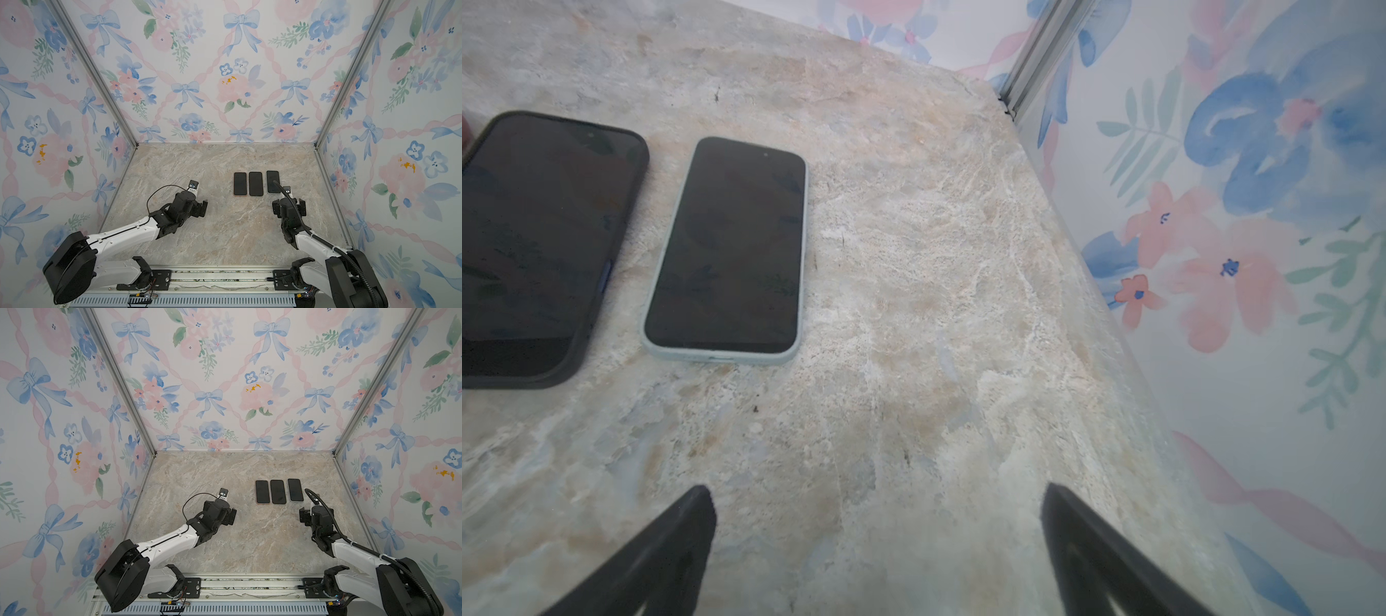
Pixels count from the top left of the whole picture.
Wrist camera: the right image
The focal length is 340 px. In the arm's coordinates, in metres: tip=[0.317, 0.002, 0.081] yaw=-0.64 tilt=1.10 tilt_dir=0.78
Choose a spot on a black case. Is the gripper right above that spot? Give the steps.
Black case: at (519, 240)
Where the gripper would land: (828, 529)
Error right in the image ~ -0.157 m
Error up in the image ~ 0.107 m
Image right, in the arm's axes = (cos(yaw), sin(yaw)) = (cos(-0.64), sin(-0.64)) = (0.802, -0.597)
Image up, in the arm's axes = (-sin(yaw), cos(yaw)) = (0.597, 0.802)
Move = error right * image right + error up * image up = -0.157 * (0.802, -0.597) + 0.107 * (0.597, 0.802) = (-0.062, 0.180) m
Goal = tip + move = (0.317, 0.002) + (-0.062, 0.180) = (0.255, 0.182) m
Length of the move = sqrt((-0.062)**2 + 0.180**2) = 0.190 m
Lined up (within 0.02 m)? 0.190 >= 0.02, so no
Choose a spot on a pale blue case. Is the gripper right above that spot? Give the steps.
Pale blue case: at (726, 245)
Where the gripper would land: (828, 529)
Error right in the image ~ -0.070 m
Error up in the image ~ 0.125 m
Image right, in the arm's axes = (cos(yaw), sin(yaw)) = (cos(-0.64), sin(-0.64)) = (0.802, -0.597)
Image up, in the arm's axes = (-sin(yaw), cos(yaw)) = (0.597, 0.802)
Move = error right * image right + error up * image up = -0.070 * (0.802, -0.597) + 0.125 * (0.597, 0.802) = (0.018, 0.142) m
Goal = tip + move = (0.317, 0.002) + (0.018, 0.142) = (0.335, 0.144) m
Length of the move = sqrt(0.018**2 + 0.142**2) = 0.143 m
Lined up (within 0.02 m)? 0.143 >= 0.02, so no
